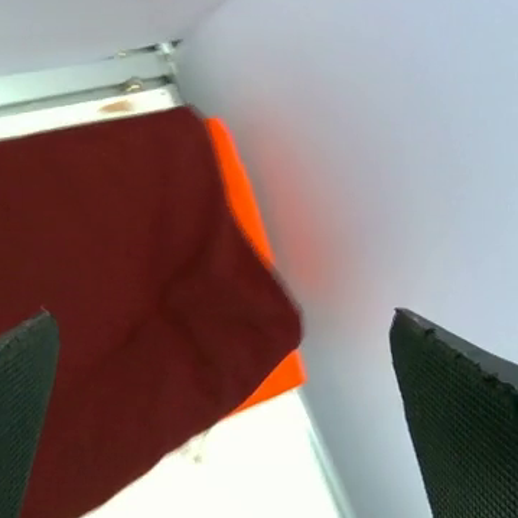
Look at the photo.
The maroon cloth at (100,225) lies to the gripper's left.
Counting only the direction the gripper points, the maroon cloth is ahead of the jaw tips by 17cm.
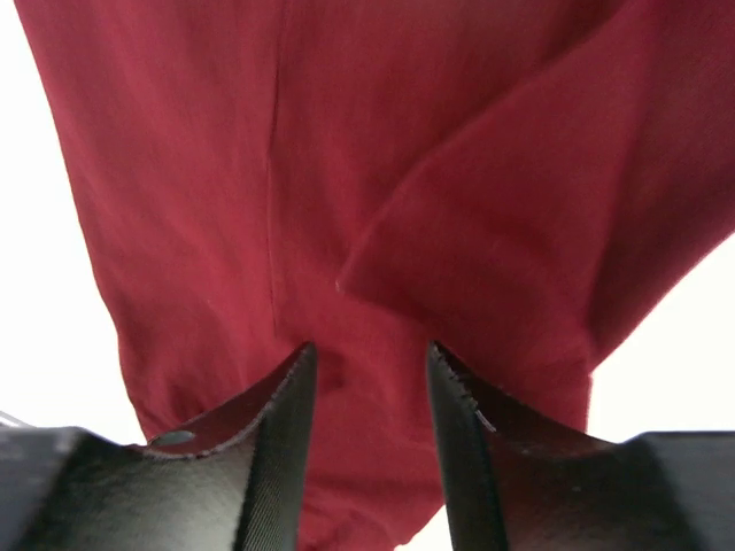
Counting only the direction the gripper points, the maroon cloth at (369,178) is ahead of the jaw tips by 3cm.
